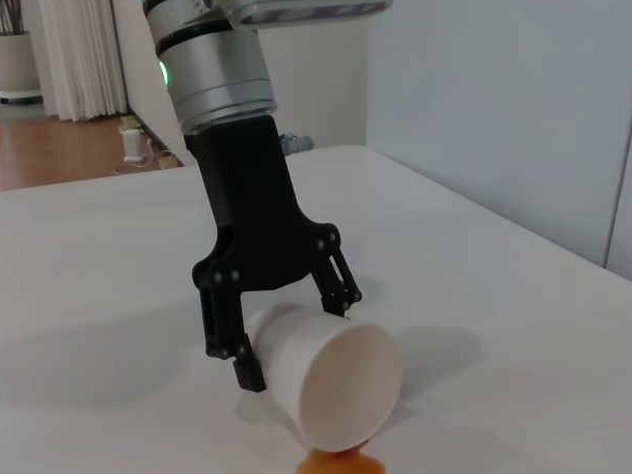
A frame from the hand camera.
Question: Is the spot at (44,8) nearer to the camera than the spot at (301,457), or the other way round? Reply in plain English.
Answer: I'd say the spot at (301,457).

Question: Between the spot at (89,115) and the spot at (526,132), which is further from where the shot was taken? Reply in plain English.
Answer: The spot at (89,115) is further.

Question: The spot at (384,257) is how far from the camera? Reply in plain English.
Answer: It's about 0.54 meters away.

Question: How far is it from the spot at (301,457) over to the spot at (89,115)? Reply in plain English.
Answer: I get 3.13 meters.

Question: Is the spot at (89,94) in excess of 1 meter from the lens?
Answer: Yes

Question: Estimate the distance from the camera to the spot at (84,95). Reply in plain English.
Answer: About 3.12 meters.

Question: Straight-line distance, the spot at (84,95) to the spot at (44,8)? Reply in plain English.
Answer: Just about 0.42 meters.

